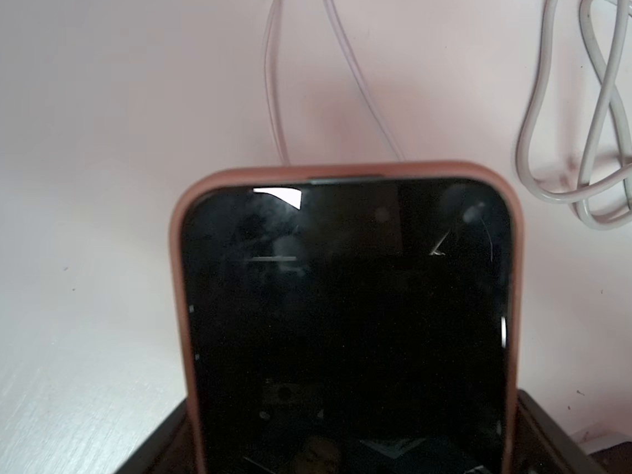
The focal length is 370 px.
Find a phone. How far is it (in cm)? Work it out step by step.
Location: (346, 329)
Endpoints: (180, 347), (518, 346)
Size in pixels = √((518 − 180)² + (347 − 346)²) = 338 px
True size ≈ 7.3 cm
Depth = focal length × true size / size in pixels = 370 × 7.3 / 338 = 8.0 cm
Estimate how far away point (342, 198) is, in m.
0.076
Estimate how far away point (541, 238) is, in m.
0.257
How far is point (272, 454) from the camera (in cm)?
8.3
